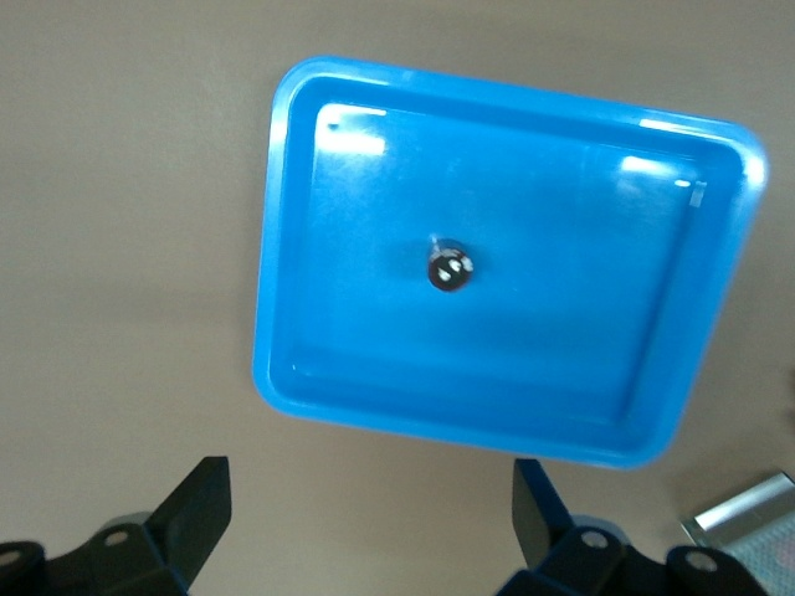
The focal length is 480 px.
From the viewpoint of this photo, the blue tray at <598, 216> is 36.0cm away.
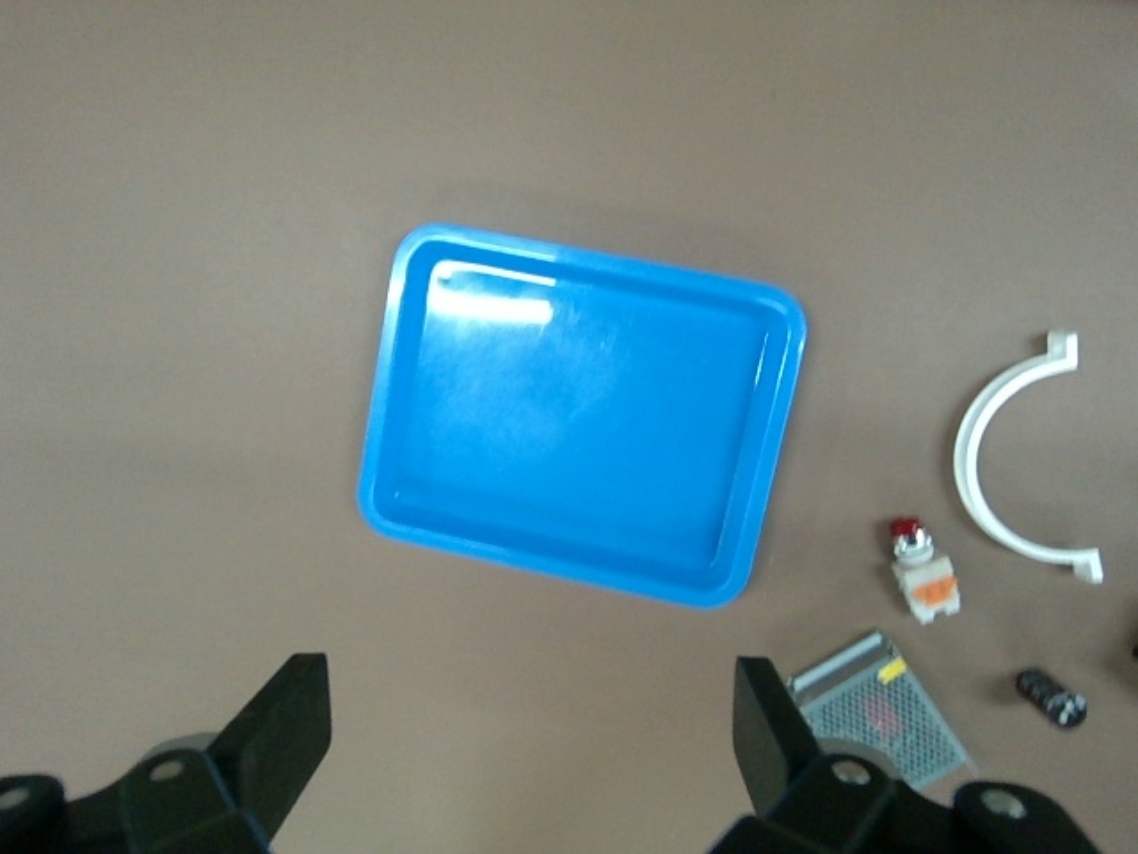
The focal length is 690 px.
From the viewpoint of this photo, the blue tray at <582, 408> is 58.6cm away.
